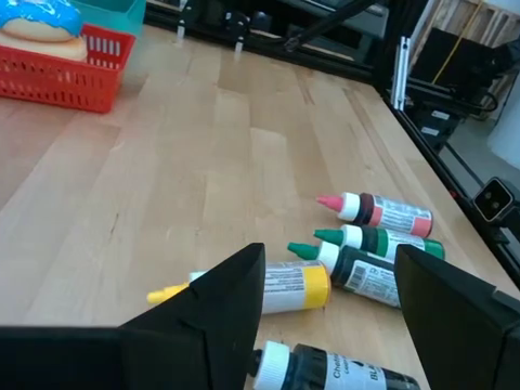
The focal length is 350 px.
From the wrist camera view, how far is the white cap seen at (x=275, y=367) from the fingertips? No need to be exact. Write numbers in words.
twelve centimetres
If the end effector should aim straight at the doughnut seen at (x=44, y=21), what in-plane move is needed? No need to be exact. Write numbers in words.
left twenty-four centimetres and up ten centimetres
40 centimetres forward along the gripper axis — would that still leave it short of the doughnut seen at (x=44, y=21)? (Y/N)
N
